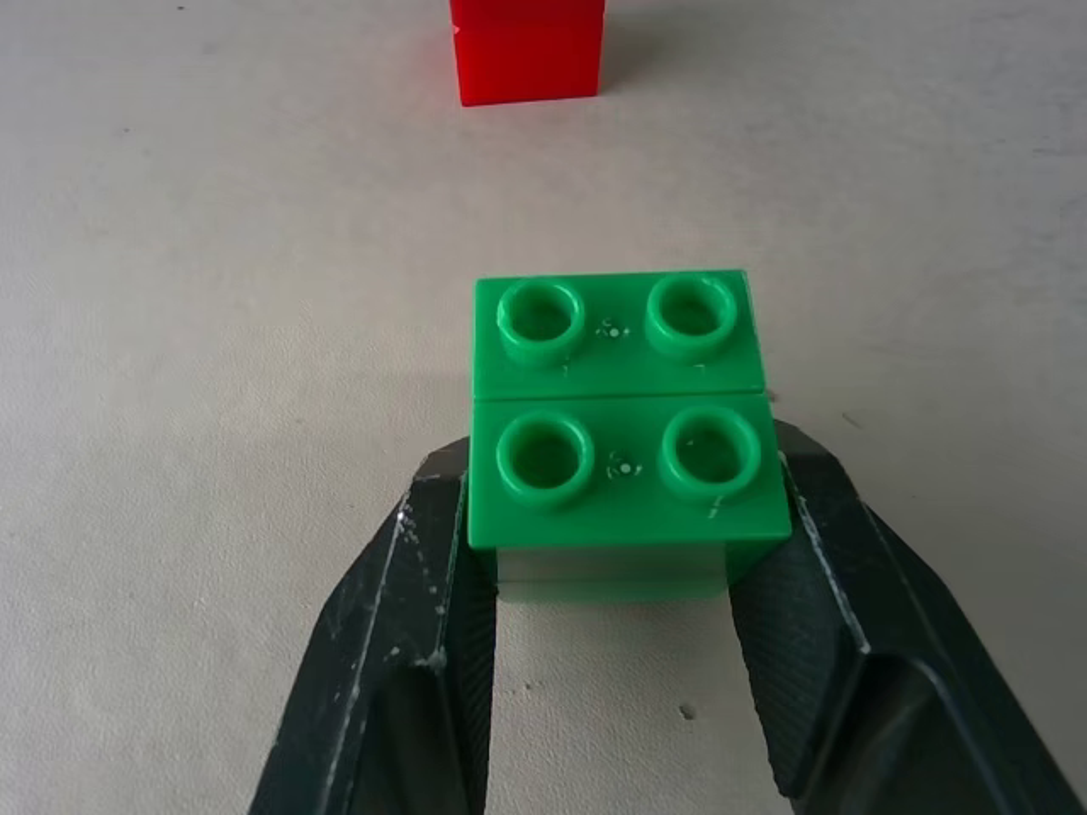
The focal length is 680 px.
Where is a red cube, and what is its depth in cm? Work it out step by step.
Location: (527, 48)
Edge pixels: (454, 53), (602, 53)
Apparent span = 602 − 454 = 148 px
True span ≈ 3.1 cm
Depth = focal length × true span ÷ apparent span = 680 × 3.1 ÷ 148 = 14.2 cm
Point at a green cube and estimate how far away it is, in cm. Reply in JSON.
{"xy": [620, 425], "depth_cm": 7.3}
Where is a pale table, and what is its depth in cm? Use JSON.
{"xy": [221, 289], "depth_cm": 12.0}
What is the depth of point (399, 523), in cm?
7.4
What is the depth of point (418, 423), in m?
0.095
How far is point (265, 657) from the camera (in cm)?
9.2
